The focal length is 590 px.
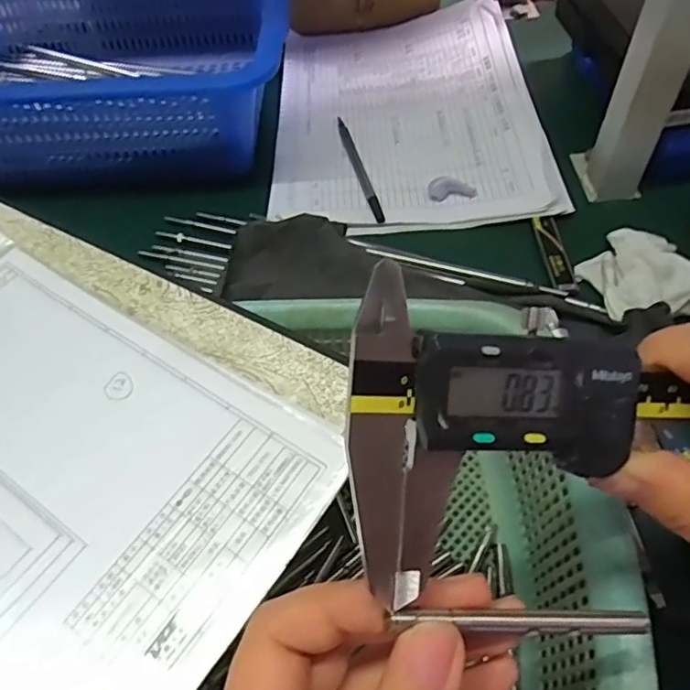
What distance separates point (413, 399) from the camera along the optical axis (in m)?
0.147

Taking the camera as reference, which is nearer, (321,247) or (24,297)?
(24,297)

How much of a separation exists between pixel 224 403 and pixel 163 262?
21.6 cm

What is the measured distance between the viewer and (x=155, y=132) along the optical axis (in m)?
0.436

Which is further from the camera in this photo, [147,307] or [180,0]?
[180,0]

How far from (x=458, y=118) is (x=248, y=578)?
1.405ft

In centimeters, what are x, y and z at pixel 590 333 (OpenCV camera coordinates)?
(15.1, -0.7, 36.2)

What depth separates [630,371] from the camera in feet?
0.501

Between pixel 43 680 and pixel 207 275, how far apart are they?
10.82 inches

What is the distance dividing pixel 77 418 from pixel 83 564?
2.47 inches

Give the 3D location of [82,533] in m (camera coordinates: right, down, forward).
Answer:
(-0.098, 0.071, 0.221)

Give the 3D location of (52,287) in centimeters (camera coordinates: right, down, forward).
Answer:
(-14.5, -2.8, 29.3)

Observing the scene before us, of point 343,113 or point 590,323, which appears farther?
point 343,113

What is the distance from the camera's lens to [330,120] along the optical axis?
0.522 m

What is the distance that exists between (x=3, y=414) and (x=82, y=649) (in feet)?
0.353

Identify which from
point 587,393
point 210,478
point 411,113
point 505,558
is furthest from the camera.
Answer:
point 411,113

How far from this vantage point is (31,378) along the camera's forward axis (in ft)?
0.859

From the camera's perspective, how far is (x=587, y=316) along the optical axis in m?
0.373

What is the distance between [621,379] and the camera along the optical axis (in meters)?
0.152

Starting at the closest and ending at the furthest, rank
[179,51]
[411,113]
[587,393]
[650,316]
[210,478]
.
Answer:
[587,393], [210,478], [650,316], [411,113], [179,51]

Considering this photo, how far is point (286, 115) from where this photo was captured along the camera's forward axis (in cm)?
53.0

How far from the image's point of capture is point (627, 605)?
8.30 inches

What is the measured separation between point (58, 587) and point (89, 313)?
0.413 feet
